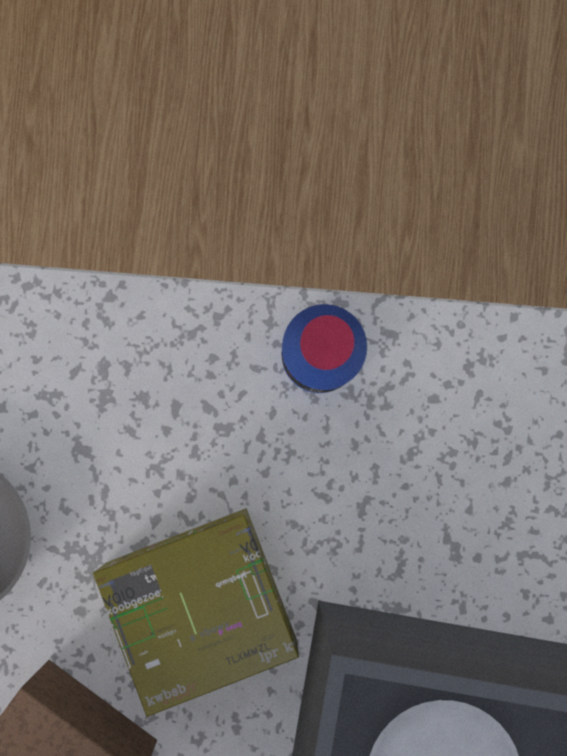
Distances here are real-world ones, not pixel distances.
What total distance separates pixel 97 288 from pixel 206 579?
0.676 ft

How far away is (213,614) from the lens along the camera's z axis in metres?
0.651

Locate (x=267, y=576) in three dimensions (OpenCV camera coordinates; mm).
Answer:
(-10, 120, 653)

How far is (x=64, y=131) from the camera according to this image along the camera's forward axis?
1.361 metres

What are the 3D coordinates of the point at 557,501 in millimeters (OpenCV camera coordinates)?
(180, 81, 709)

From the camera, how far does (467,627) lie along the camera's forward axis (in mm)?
698

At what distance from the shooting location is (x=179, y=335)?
0.712 meters

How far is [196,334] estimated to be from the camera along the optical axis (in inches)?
28.05

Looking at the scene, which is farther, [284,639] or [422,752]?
[422,752]

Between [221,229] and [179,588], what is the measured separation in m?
0.771

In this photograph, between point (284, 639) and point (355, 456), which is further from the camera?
point (355, 456)

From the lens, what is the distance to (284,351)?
634 mm

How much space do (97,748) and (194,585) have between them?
10.8 centimetres

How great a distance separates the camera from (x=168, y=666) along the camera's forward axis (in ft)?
2.131

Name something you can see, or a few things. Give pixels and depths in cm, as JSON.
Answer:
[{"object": "box", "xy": [196, 612], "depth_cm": 65.1}]

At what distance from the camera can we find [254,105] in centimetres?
136.4

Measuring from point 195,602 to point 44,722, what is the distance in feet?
0.360
